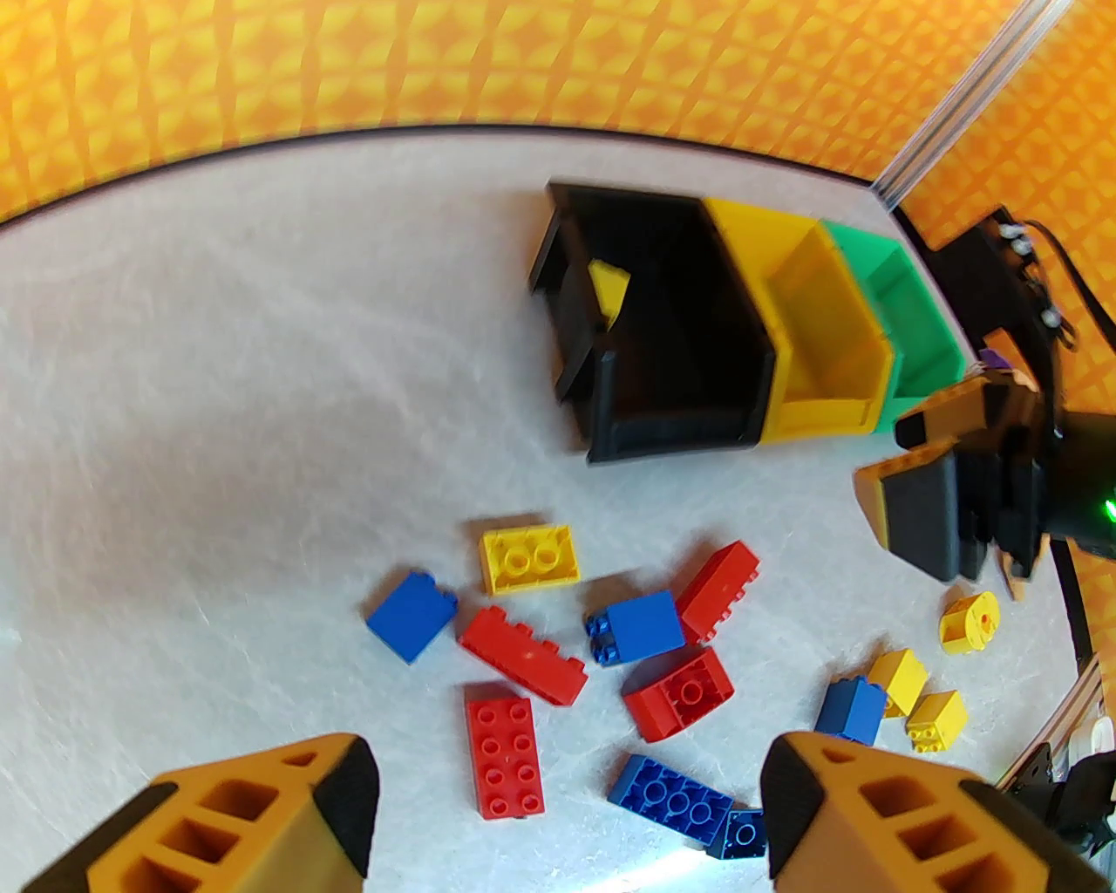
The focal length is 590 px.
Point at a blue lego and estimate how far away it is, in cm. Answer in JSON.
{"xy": [649, 788], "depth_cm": 28.0}
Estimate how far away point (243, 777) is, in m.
0.068
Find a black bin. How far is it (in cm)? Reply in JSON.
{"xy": [680, 373], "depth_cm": 40.5}
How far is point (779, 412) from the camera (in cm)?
36.0
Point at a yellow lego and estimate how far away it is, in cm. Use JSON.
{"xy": [520, 559], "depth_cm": 30.8}
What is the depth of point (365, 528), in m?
0.310
